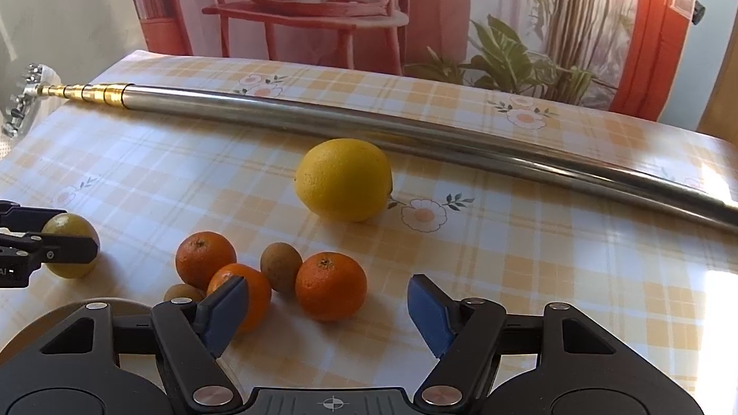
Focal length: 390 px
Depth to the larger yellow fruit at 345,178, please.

0.228 m

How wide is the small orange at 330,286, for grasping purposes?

0.038 m

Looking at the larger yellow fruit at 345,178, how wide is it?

0.061 m

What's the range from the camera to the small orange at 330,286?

0.193 m

